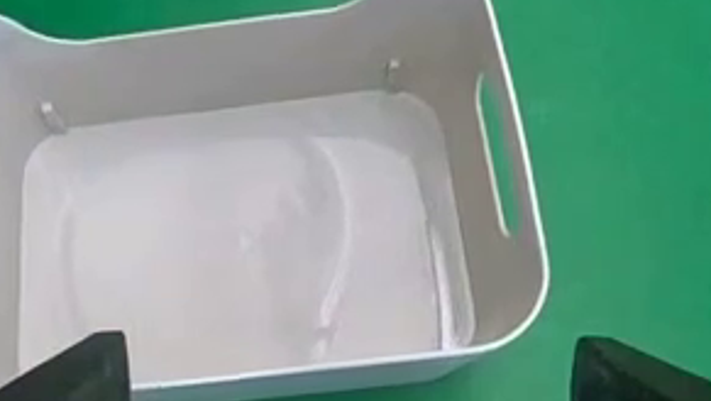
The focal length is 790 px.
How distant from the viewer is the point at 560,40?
35.8 cm

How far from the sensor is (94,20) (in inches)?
14.22

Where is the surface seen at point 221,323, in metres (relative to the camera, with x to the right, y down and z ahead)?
(-0.053, 0.048, 0.304)

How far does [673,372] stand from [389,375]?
169 millimetres

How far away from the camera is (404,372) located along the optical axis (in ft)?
0.83

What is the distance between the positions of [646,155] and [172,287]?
0.654ft

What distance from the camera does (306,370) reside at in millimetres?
218

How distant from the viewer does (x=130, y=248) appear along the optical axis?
12.39 inches

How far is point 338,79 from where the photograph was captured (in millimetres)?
329

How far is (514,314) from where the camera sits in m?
0.24

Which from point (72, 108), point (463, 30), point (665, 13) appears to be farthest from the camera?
point (665, 13)

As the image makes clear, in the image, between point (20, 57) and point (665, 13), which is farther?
point (665, 13)

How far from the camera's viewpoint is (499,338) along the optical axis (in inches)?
8.85

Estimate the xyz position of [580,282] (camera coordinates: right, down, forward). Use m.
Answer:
(0.085, 0.032, 0.314)

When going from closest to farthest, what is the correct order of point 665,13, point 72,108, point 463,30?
1. point 463,30
2. point 72,108
3. point 665,13

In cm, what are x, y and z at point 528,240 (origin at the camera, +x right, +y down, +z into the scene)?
(5.1, 1.2, 24.1)

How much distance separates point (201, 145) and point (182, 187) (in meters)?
0.02

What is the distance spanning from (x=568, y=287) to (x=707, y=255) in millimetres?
56

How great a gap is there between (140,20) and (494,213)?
19.1cm

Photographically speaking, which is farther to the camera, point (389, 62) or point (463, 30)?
point (389, 62)

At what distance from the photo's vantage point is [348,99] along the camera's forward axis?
1.114 feet

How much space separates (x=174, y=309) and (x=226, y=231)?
38 millimetres
